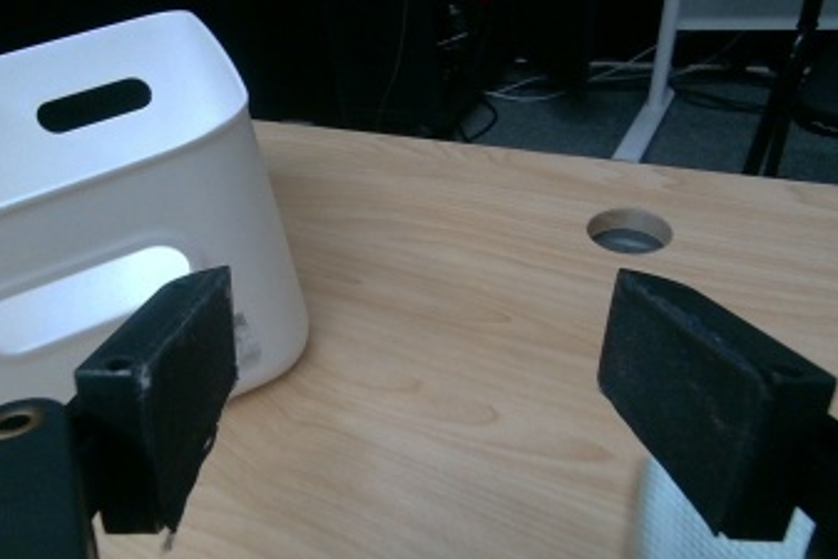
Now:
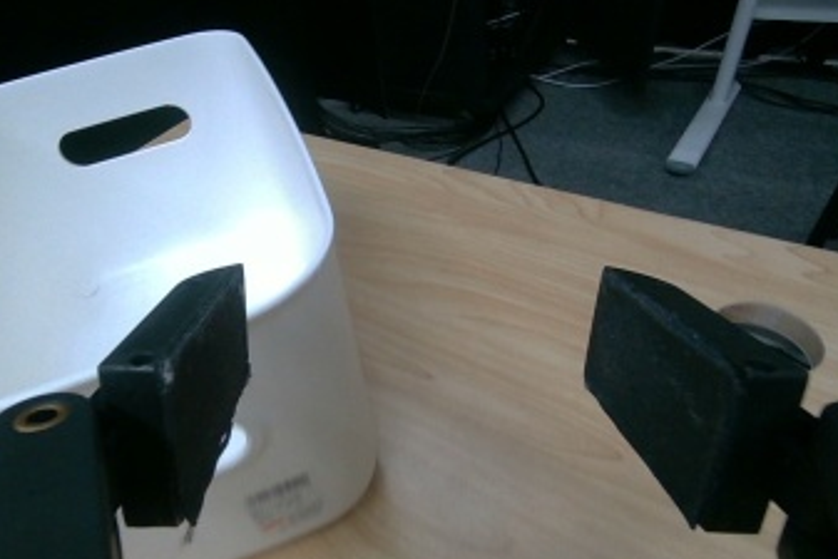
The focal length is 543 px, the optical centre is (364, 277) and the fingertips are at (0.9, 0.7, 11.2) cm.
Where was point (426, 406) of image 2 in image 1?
[353, 301]
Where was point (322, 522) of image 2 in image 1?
[261, 381]
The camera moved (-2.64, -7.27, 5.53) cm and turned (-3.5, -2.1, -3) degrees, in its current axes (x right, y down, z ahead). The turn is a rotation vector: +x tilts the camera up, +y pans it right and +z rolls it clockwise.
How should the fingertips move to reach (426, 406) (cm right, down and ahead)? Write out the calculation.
In image 1: (353, 301)
Lens distortion: small
With the camera's turn undone = (353, 301) rotated by (3.5, 2.1, 3) degrees = (373, 268)
Disparity in y = 268 - 406 = -138 px
Pixels from centre = 268 - 277 = -9 px
Depth = (focal length * move down - pixels from centre * move ahead) / disparity = (543 * (-7.27) - (-9) * 5.53) / (-138) = (-3947.61 - (-49.77)) / (-138) = -3897.84 / (-138) = 28.2 cm
Right of the camera = (x - centre x) * depth / focal length = (426 - 364) * 28.2 / 543 = 3.2 cm
Down from the camera = (y - centre y) * depth / focal length = (406 - 277) * 28.2 / 543 = 6.7 cm
Offset = (right, down, depth) - fingertips = (3.2, 6.7, 28.2) - (0.9, 0.7, 11.2) = (2.3, 6.0, 17.0) cm
Between the fingers? no
